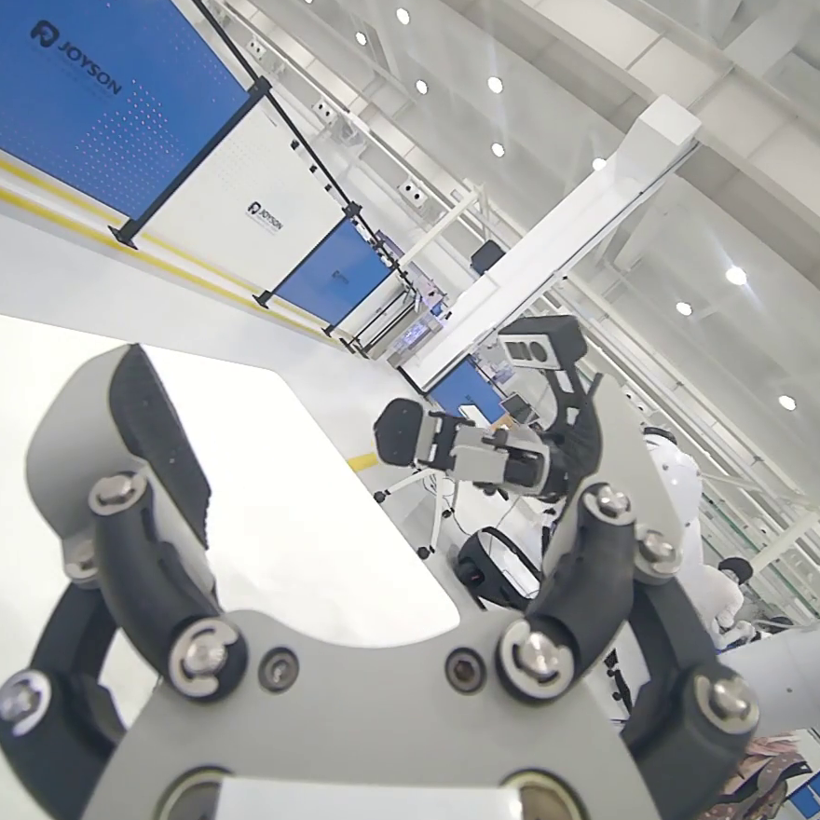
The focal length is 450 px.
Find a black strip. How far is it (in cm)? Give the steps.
Location: (262, 85)
Edges: (118, 240), (270, 87)
Apparent size = sqrt((270 - 118)**2 + (240 - 87)**2) = 216 px
True size ~ 119.4 cm
Depth = focal length * true size / apparent size = 450 * 119.4 / 216 = 248.8 cm
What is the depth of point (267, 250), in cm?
345.4
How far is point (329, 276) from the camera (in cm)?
429.7
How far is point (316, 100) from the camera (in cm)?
595.7
